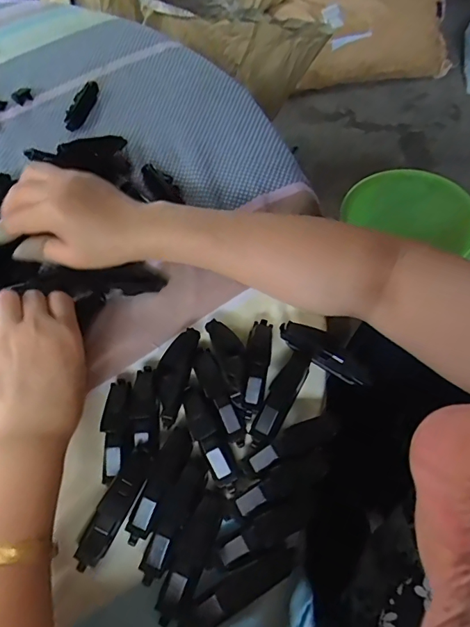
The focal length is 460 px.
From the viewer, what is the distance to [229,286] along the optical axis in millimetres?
401

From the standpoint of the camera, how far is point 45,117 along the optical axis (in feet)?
1.815

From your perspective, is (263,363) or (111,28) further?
(111,28)

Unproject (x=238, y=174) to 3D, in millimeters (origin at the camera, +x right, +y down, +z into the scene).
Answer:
(3, -146, 484)

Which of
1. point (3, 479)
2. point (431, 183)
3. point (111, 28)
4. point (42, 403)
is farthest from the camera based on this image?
point (431, 183)

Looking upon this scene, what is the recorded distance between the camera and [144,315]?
394 mm

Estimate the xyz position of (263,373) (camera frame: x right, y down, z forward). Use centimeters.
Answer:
(2.1, 4.5, 34.7)

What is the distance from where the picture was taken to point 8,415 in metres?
0.287

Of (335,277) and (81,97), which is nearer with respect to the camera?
(335,277)

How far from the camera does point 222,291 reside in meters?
0.401

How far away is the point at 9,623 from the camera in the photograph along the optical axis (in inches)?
8.97

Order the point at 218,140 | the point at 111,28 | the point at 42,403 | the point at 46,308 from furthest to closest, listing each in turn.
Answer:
the point at 111,28, the point at 218,140, the point at 46,308, the point at 42,403

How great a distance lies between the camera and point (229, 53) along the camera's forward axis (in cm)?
110.6

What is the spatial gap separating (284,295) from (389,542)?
0.732 feet

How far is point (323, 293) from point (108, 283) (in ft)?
0.604

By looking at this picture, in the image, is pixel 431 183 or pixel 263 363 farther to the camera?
pixel 431 183

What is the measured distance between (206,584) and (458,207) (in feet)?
3.754

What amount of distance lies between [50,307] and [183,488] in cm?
15.9

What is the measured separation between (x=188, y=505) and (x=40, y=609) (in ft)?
0.329

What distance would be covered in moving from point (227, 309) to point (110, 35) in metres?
0.485

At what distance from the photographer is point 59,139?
0.529m

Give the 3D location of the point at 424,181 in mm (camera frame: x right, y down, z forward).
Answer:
(475, -332, 1154)

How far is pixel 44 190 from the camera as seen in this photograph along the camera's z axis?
13.99 inches
